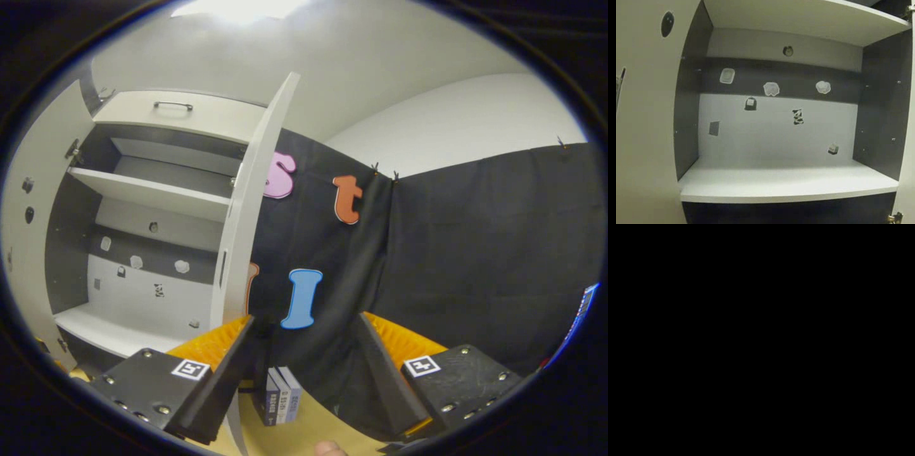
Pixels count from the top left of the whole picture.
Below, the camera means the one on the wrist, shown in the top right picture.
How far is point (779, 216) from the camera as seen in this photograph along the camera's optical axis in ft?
1.72

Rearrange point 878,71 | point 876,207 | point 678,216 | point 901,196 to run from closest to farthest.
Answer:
point 678,216
point 901,196
point 876,207
point 878,71

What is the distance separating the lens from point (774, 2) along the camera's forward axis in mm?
432

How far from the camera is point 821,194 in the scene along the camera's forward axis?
0.32m

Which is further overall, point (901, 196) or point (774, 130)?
point (774, 130)

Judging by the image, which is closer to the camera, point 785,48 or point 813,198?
point 813,198

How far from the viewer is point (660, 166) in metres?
0.26

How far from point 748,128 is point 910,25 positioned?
20.87 inches

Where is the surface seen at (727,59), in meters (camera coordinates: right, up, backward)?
(-0.120, 0.172, -0.613)

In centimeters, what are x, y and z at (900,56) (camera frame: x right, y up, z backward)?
(30.8, 16.9, -43.0)

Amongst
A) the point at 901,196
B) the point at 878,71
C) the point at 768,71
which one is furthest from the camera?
the point at 768,71

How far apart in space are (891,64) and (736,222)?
61.7cm

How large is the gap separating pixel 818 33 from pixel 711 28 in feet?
1.03

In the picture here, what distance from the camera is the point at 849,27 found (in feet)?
1.65

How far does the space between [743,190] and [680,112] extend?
20.6 cm

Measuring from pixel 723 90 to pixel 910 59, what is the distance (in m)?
0.49

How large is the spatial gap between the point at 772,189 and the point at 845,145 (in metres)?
0.37

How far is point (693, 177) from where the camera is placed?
403 millimetres

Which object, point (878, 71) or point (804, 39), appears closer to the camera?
point (878, 71)

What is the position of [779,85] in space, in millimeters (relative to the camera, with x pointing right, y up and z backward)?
(36, 86, -618)

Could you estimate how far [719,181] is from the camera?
390 millimetres

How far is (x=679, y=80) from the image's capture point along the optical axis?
375 mm

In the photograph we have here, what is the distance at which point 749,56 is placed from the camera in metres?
0.62
